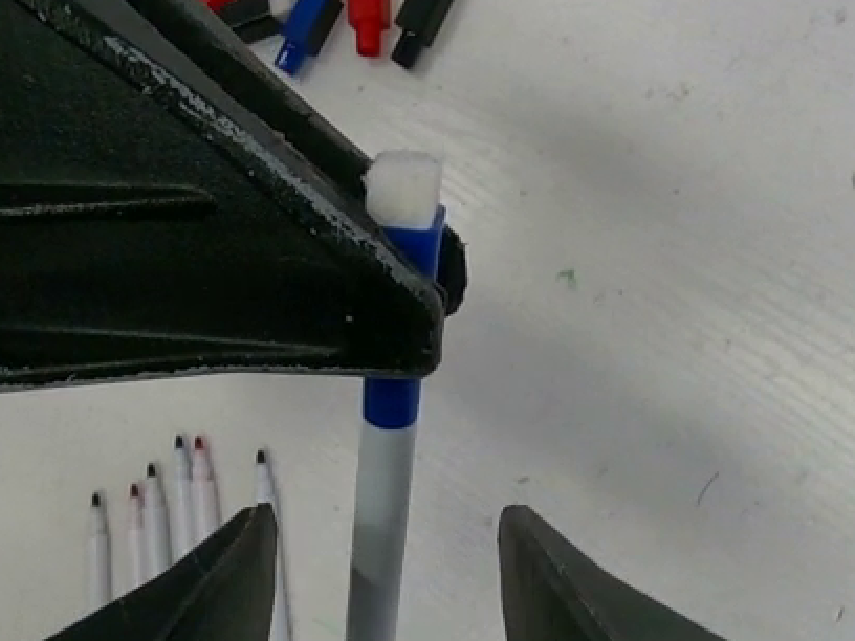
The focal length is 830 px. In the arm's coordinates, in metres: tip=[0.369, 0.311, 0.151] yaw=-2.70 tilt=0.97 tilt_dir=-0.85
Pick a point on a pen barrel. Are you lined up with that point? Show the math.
Pen barrel: at (386, 453)
Where the gripper would land, going straight down: (384, 483)
Gap right in the picture ≈ 0.009 m
Gap up in the picture ≈ 0.007 m
Picture right, in the arm's axes = (cos(yaw), sin(yaw)) = (cos(-2.70), sin(-2.70)) = (-0.904, -0.427)
Picture up, in the arm's axes = (-sin(yaw), cos(yaw)) = (0.427, -0.904)
Move = gap right × picture right + gap up × picture up = 0.009 × (-0.904, -0.427) + 0.007 × (0.427, -0.904) = (-0.005, -0.010) m
Goal = tip + move = (0.369, 0.311) + (-0.005, -0.010) = (0.364, 0.301) m
Distance to move = √((-0.005)² + (-0.010)²) = 0.011 m
Lined up (within 0.02 m)? 0.011 < 0.02, so yes
